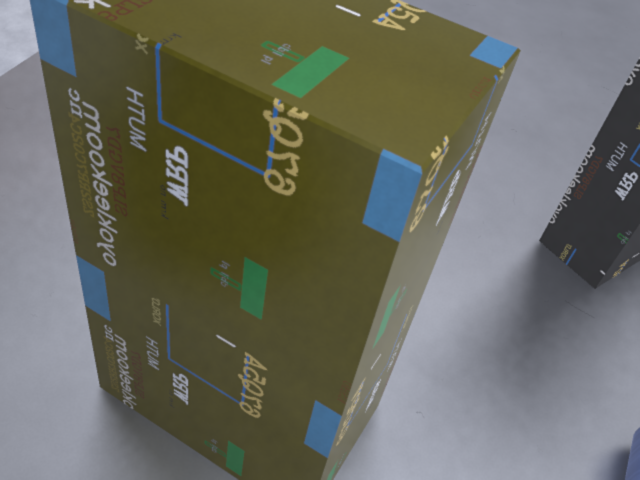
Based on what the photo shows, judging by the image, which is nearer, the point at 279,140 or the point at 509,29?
the point at 279,140

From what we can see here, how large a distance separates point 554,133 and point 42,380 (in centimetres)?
33.8

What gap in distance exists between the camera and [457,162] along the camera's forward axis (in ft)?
0.488

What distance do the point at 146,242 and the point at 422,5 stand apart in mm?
424

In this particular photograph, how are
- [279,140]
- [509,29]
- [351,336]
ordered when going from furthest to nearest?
1. [509,29]
2. [351,336]
3. [279,140]

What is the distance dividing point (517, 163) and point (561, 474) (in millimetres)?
200

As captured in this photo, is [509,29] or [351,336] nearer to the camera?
[351,336]

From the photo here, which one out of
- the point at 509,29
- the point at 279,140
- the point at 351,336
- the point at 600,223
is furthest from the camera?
the point at 509,29

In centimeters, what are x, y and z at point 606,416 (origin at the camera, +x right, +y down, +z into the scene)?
(12.4, 7.6, 28.4)

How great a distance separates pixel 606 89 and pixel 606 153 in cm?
20.6

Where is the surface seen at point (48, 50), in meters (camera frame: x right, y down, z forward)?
(-0.063, -0.044, 0.152)

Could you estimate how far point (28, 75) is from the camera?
0.394m

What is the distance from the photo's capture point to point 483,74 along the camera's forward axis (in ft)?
0.469

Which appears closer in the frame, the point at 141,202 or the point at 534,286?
the point at 141,202

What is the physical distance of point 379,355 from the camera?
7.50 inches

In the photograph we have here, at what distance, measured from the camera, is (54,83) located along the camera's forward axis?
0.518ft

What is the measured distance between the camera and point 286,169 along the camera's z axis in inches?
5.28

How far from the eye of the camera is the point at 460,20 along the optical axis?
1.724 ft

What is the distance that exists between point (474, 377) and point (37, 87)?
29.5 centimetres

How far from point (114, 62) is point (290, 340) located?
0.260 feet

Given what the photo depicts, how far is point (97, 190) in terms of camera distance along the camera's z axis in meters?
0.176

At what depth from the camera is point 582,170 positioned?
1.043 feet

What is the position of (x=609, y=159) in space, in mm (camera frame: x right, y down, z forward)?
(134, -37, 304)
